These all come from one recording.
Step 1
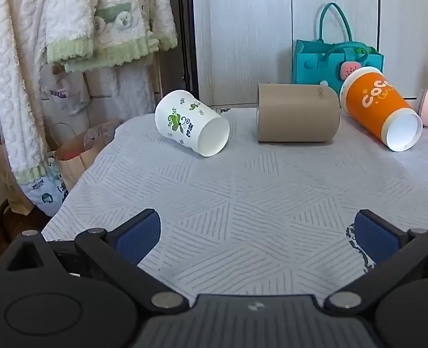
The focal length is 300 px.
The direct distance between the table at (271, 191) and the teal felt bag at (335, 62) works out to 70 centimetres.
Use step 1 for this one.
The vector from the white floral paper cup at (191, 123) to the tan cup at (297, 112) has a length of 13 centimetres.
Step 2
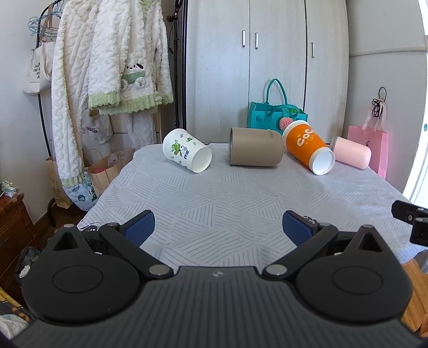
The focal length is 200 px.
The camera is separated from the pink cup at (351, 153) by 42 centimetres.
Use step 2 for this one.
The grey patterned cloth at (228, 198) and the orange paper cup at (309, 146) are 22 centimetres apart.
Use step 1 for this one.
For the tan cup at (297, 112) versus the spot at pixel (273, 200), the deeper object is the tan cup at (297, 112).
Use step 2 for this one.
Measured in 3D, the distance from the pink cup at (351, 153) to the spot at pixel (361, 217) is 24 centimetres.
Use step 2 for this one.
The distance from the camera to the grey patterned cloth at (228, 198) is 30 centimetres.
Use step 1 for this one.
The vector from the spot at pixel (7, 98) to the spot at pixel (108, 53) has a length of 34 centimetres.
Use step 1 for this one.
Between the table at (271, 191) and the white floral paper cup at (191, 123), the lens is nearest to the table.
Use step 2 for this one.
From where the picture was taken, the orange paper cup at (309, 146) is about 39 centimetres away.
